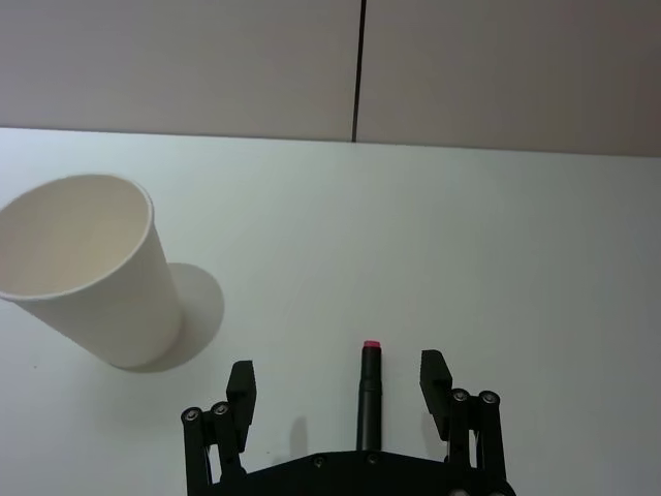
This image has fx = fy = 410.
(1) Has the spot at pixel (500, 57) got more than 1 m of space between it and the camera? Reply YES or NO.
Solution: NO
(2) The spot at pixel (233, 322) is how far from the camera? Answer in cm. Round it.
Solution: roughly 37 cm
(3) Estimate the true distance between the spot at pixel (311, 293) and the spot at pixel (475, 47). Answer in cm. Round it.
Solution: roughly 31 cm
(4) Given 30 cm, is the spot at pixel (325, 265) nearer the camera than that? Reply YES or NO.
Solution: NO
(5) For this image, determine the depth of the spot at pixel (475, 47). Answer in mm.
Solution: roughly 419 mm
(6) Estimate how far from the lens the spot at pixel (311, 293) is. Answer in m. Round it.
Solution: roughly 0.40 m
